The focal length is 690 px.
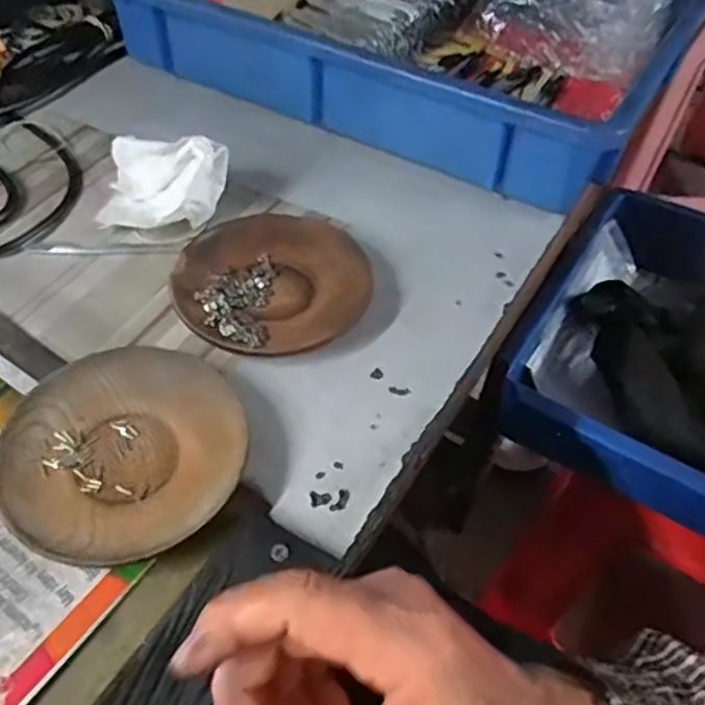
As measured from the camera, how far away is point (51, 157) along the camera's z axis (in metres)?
0.50

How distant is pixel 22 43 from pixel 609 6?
513 mm

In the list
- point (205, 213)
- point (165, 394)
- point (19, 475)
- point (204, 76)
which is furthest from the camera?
point (204, 76)

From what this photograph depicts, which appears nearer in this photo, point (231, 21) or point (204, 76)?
point (231, 21)

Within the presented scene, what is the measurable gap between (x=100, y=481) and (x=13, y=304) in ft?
0.49

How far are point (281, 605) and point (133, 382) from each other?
18.8 centimetres

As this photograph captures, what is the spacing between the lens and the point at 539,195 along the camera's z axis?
47.7 centimetres

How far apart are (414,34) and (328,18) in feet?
0.26

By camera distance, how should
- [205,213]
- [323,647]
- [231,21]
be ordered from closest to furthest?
[323,647]
[205,213]
[231,21]

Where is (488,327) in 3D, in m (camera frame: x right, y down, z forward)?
(0.080, -0.015, 0.416)

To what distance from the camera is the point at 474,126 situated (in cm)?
45.7

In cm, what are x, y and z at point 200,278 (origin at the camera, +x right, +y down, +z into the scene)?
(-9.1, -4.4, 41.1)

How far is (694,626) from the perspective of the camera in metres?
0.63

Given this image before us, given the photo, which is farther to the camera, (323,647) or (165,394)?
(165,394)

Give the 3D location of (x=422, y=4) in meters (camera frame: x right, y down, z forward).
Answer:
(0.061, -0.306, 0.606)

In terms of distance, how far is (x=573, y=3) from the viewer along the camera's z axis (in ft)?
1.97

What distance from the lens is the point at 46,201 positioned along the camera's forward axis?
465 millimetres

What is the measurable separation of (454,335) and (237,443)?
14.8 cm

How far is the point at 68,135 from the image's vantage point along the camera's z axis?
0.53 metres

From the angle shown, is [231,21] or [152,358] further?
[231,21]

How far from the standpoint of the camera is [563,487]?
2.137 ft

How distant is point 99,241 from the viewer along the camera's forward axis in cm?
44.2

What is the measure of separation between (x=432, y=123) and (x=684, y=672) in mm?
351
